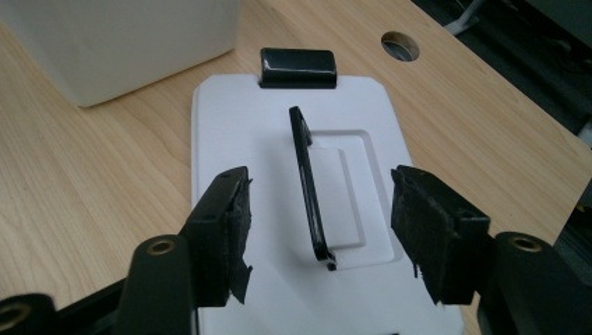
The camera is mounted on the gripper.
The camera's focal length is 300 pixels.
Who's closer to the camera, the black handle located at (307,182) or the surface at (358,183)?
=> The black handle located at (307,182)
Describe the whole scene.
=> A white plastic lid with a raised black handle lies on a light wood-grain table, between the two black fingers of a gripper. A pale container stands at the upper left, and there is a round hole in the table near the upper right. Dark floor is visible beyond the table's edge.
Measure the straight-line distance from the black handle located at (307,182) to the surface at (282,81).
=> 113 millimeters
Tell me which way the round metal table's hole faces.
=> The table is wood-look and rectangular-edged, not round metal.
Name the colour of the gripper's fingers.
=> Black.
